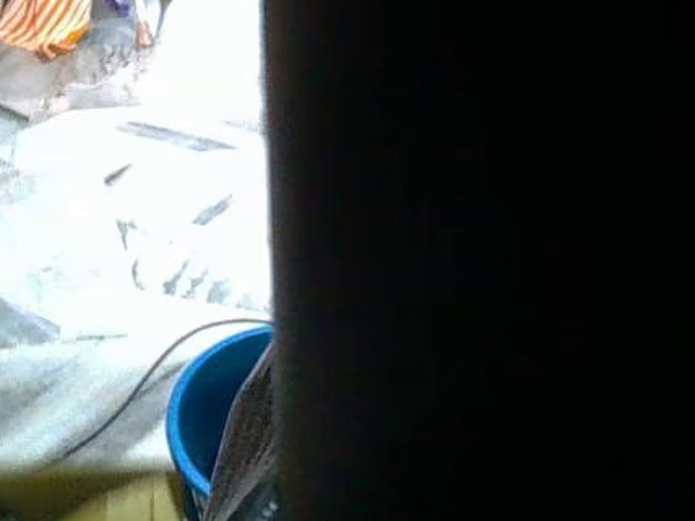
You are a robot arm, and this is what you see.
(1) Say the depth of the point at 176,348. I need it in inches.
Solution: 45.6 inches
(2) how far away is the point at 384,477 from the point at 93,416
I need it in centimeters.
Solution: 106.1 centimeters
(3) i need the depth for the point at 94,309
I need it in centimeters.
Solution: 121.2 centimeters
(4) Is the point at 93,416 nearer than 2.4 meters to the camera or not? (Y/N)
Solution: Y
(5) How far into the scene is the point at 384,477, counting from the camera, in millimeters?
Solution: 69 millimeters
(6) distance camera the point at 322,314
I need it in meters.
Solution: 0.066 meters
